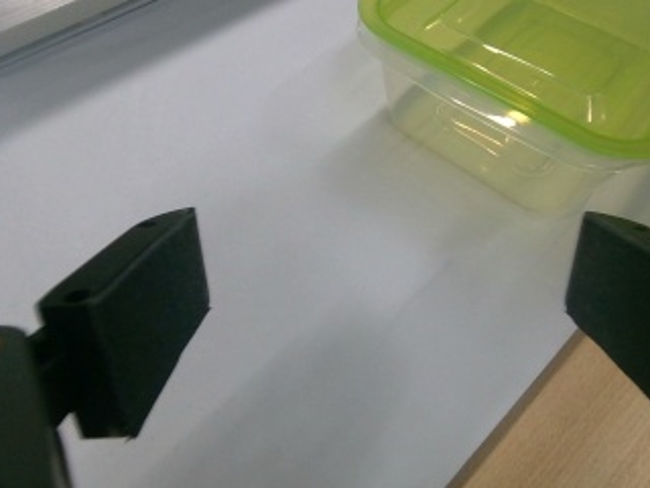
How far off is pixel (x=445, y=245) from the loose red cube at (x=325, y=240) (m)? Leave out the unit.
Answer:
Not found
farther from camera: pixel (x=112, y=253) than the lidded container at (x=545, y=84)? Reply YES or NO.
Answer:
NO
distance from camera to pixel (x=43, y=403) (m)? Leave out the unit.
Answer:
0.057
